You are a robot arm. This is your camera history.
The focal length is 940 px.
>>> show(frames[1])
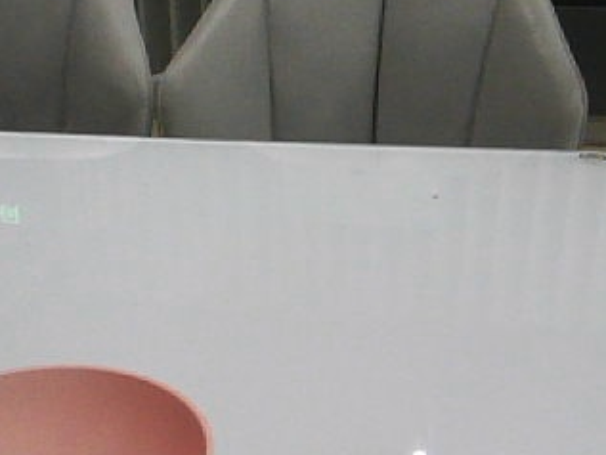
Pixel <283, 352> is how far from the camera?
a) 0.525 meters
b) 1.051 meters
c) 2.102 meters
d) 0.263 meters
a) 0.525 meters
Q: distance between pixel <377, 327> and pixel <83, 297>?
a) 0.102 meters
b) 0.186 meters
b) 0.186 meters
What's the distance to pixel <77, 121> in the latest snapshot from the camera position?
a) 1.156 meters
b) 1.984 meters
a) 1.156 meters
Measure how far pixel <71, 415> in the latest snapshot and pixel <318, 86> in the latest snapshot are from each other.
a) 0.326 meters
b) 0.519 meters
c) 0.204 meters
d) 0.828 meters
d) 0.828 meters
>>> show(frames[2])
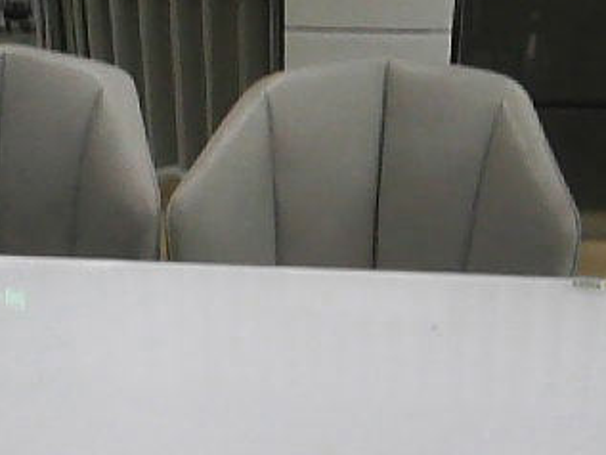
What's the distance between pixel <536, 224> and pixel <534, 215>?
0.011 meters
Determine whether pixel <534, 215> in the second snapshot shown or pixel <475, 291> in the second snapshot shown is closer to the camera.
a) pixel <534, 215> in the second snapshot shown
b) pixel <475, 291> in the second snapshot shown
b) pixel <475, 291> in the second snapshot shown
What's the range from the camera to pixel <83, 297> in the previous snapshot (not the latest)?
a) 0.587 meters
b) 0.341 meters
a) 0.587 meters
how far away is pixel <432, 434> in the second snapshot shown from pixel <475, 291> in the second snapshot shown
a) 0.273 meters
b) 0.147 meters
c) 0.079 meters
a) 0.273 meters
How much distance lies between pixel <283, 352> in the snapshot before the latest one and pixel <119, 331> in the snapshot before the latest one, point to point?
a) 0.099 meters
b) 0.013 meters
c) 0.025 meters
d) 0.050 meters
a) 0.099 meters
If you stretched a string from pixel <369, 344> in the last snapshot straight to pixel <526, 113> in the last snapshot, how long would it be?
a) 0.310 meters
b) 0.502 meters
b) 0.502 meters
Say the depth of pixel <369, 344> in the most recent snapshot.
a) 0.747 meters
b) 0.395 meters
a) 0.747 meters
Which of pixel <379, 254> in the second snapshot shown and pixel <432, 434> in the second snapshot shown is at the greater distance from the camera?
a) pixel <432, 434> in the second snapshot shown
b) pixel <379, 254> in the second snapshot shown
b) pixel <379, 254> in the second snapshot shown
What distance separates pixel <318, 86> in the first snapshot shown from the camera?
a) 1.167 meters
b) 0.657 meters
a) 1.167 meters
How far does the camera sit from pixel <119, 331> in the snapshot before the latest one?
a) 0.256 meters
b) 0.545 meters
b) 0.545 meters
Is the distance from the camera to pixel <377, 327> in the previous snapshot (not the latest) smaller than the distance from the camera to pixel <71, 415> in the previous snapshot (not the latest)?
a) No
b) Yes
a) No
